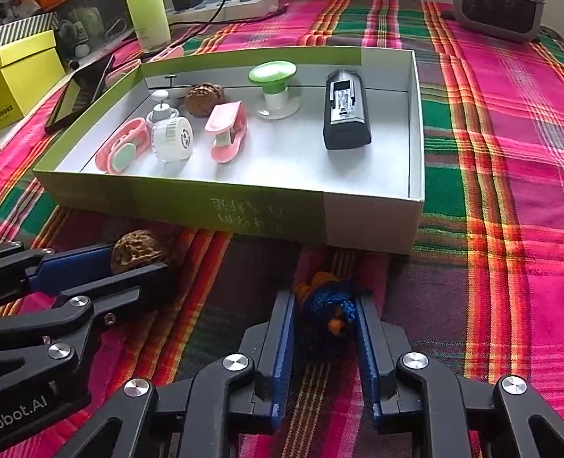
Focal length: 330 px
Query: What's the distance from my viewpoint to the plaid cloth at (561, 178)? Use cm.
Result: The plaid cloth at (561, 178) lies at roughly 14.2 cm from the camera.
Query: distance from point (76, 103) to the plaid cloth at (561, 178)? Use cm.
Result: The direct distance between point (76, 103) and the plaid cloth at (561, 178) works out to 45.3 cm.
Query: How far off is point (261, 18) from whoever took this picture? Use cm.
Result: Along the camera's viewing axis, point (261, 18) is 38.4 cm out.
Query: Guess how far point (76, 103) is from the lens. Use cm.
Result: Point (76, 103) lies at roughly 30.5 cm from the camera.
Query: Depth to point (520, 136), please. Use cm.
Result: In this image, the depth of point (520, 136) is roughly 17.2 cm.
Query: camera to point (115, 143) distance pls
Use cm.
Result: The distance from the camera to point (115, 143) is 21.0 cm.
